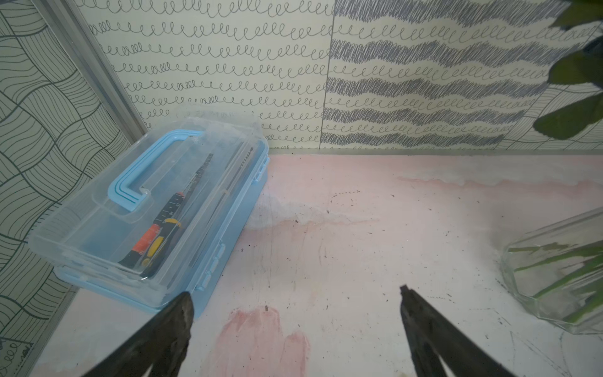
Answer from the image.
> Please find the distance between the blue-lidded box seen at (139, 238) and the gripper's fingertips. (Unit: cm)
22.0 centimeters
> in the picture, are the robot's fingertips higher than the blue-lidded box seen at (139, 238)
no
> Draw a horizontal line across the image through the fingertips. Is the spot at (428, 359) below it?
yes
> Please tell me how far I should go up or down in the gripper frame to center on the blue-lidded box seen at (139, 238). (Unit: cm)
6.7 centimeters down
